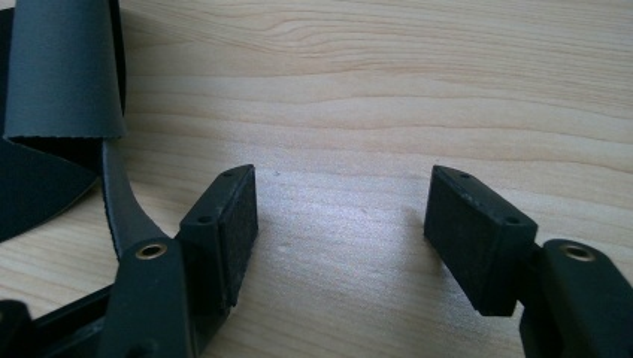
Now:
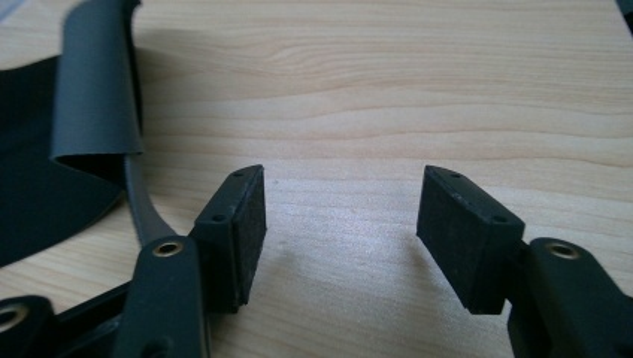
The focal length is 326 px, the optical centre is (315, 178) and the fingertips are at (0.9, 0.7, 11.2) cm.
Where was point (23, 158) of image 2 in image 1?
out of view
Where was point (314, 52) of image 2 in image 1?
[318, 29]
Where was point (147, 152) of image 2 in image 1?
[127, 134]
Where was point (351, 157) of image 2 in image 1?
[361, 149]
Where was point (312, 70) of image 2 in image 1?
[317, 49]
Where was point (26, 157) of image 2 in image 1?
out of view
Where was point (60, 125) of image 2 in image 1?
[17, 97]
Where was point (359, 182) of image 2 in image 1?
[369, 178]
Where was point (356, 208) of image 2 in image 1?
[367, 207]
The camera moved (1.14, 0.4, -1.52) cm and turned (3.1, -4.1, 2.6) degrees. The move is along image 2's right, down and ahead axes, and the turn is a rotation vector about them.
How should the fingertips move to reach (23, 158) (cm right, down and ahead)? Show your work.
Same point in image 1: out of view, so can't triangulate
Depth by eye ≈ 15.4 cm
Right of the camera ≈ -14.0 cm
Down from the camera ≈ -0.9 cm
From the fingertips = (right, down, depth) - fingertips = (-14.0, -0.9, 15.4) - (0.9, 0.7, 11.2) = (-14.9, -1.6, 4.2) cm
If I closed now, would that point be between the fingertips? no
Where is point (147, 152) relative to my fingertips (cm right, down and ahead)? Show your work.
Same point in image 1: (127, 134)
Lens distortion: small
Corrected for the turn = (127, 134) rotated by (-3.1, 4.1, -2.6) degrees = (156, 161)
Shift in x = 156 - 147 = 9 px, too small to triangulate
Depth by eye ≈ 15.3 cm
Right of the camera = (x - centre x) * depth / focal length = (147 - 315) * 15.3 / 326 = -7.9 cm
Down from the camera = (y - centre y) * depth / focal length = (152 - 178) * 15.3 / 326 = -1.2 cm
From the fingertips = (right, down, depth) - fingertips = (-7.9, -1.2, 15.3) - (0.9, 0.7, 11.2) = (-8.8, -1.9, 4.1) cm
If I closed now, would that point be between the fingertips? no
